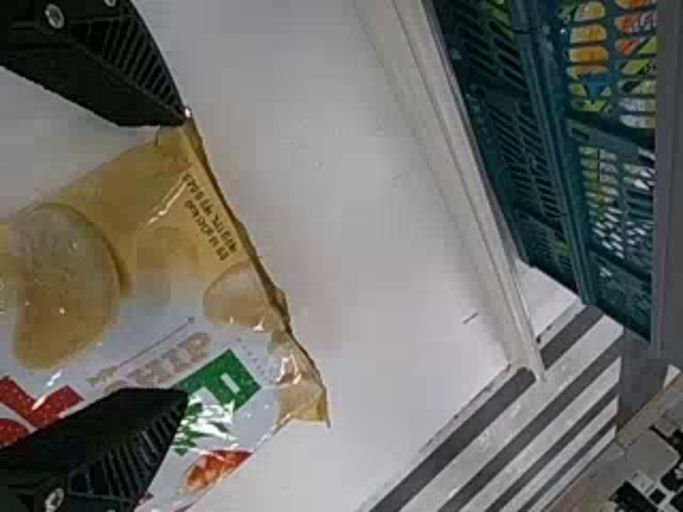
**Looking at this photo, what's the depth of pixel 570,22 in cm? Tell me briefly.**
It's roughly 16.8 cm from the lens.

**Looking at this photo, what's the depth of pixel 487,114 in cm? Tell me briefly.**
It's roughly 26.4 cm from the lens.

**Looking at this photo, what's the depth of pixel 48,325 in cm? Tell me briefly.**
It's roughly 16.0 cm from the lens.

